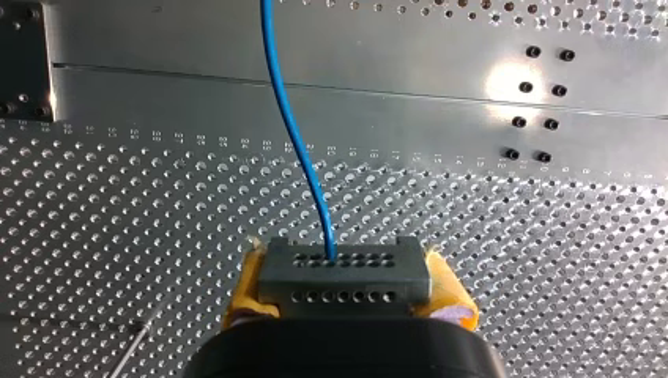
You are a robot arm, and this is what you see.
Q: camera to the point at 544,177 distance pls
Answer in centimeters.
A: The estimated depth of the point at 544,177 from the camera is 44.9cm.
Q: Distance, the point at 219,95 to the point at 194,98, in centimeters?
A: The distance of the point at 219,95 from the point at 194,98 is about 2.3cm.
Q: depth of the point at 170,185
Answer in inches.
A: The point at 170,185 has a depth from the camera of 17.6in.
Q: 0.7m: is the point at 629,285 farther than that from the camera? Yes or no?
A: no
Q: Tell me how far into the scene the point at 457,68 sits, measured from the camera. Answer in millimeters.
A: The camera sees the point at 457,68 at a depth of 417mm.
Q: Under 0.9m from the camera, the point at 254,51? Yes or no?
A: yes
